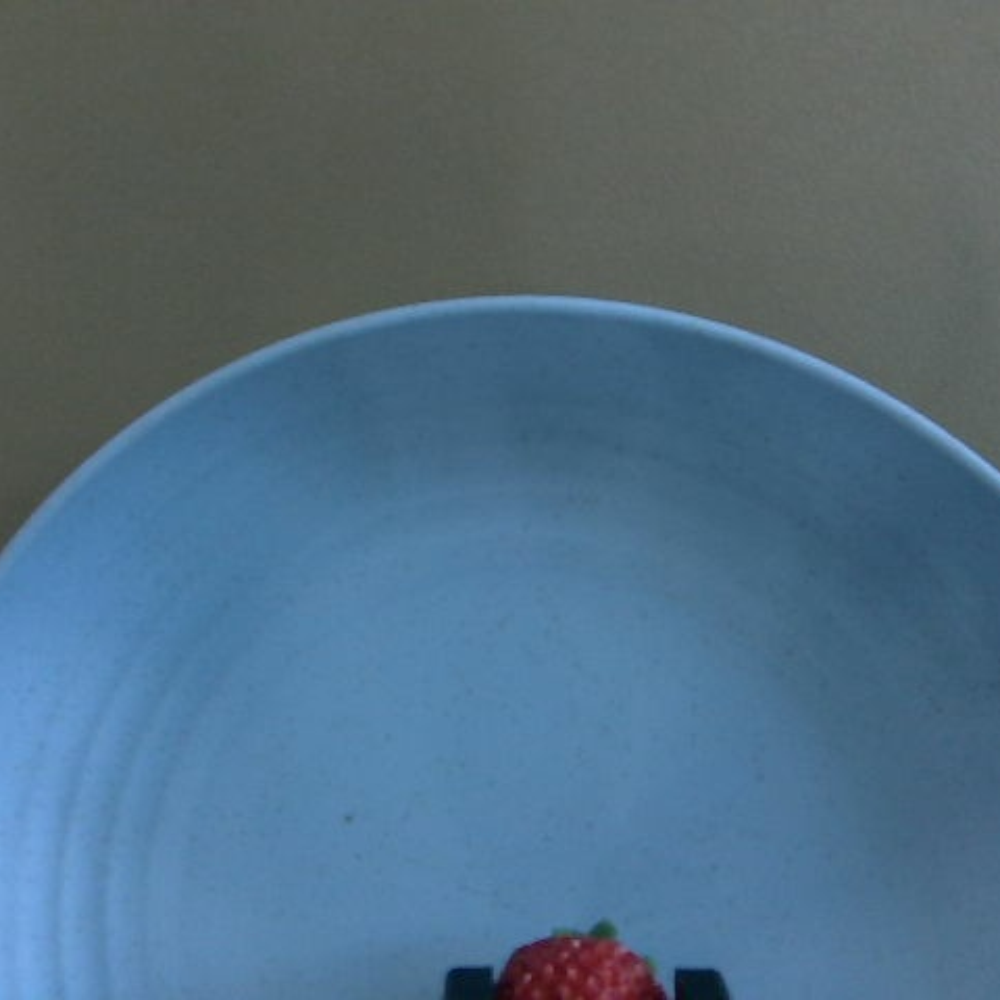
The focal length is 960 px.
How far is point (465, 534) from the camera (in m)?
0.183
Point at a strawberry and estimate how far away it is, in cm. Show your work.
Position in the image: (565, 967)
Opposite edges: (509, 960), (644, 960)
Size in the image = 644 - 509 = 135 px
Physical size ≈ 1.9 cm
Distance = focal length * physical size / size in the image = 960 * 1.9 / 135 = 13.5 cm
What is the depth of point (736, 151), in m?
0.184
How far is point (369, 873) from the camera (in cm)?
18.3
